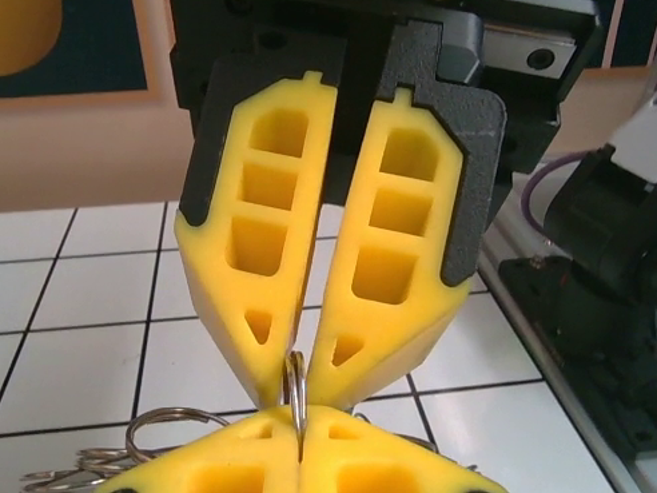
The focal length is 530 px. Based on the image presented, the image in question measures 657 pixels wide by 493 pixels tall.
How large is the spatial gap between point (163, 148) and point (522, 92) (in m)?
0.539

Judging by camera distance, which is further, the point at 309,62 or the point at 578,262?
the point at 578,262

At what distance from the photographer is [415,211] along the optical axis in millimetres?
104

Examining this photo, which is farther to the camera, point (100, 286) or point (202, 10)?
point (100, 286)

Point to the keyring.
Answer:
[294,377]

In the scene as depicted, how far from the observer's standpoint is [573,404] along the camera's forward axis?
15.05 inches

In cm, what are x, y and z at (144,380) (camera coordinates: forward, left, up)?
(38.7, 13.7, -10.0)

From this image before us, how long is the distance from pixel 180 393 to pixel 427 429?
0.176 meters

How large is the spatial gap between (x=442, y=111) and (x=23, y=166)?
62.2 centimetres

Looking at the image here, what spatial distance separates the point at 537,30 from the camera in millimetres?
124

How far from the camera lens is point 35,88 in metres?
0.551

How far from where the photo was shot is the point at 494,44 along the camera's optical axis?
125 millimetres

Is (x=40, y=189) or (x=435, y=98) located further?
(x=40, y=189)

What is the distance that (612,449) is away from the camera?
35.6cm

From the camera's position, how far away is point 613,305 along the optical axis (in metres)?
0.375

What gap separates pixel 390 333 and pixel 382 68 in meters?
0.054

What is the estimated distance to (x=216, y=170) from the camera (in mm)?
102

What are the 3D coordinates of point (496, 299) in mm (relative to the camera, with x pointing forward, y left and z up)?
(475, -147, -47)
